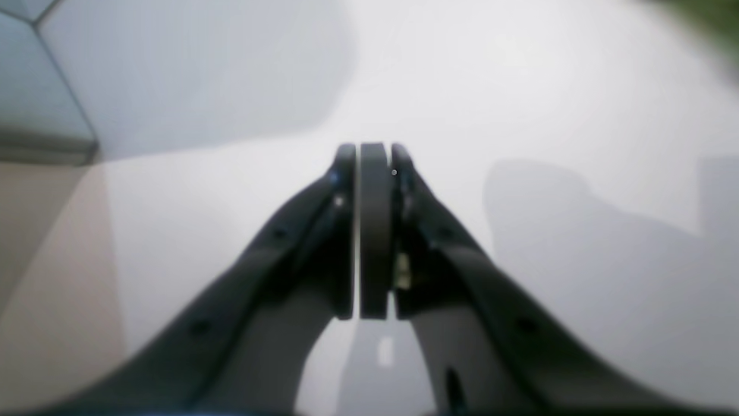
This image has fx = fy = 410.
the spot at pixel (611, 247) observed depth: 17.3 cm
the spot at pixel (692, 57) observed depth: 15.8 cm
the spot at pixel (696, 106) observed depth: 15.9 cm
